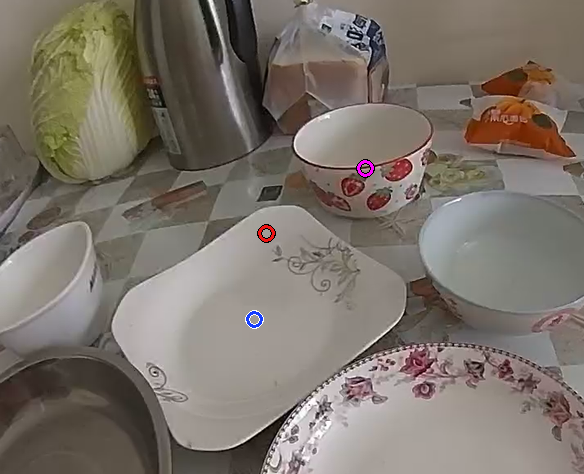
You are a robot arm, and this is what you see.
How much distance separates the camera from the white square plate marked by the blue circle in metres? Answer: Approximately 0.344m
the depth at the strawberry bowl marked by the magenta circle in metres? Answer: Approximately 0.361m
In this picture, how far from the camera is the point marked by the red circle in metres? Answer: Approximately 0.389m
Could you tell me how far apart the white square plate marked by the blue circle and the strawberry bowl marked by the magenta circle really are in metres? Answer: Approximately 0.132m
